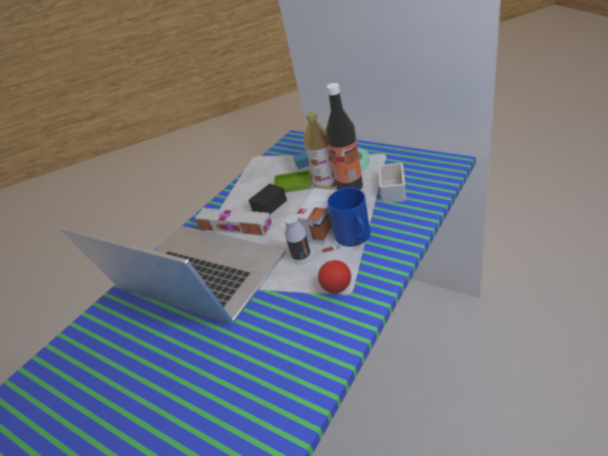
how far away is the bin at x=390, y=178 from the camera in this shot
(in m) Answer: 1.27
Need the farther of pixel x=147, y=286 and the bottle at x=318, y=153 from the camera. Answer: bottle at x=318, y=153
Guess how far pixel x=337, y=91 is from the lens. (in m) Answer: 1.10
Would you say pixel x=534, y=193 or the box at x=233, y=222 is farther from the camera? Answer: pixel x=534, y=193
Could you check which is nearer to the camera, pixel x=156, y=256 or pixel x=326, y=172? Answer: pixel x=156, y=256
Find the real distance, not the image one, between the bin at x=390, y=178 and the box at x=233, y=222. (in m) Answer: 0.45
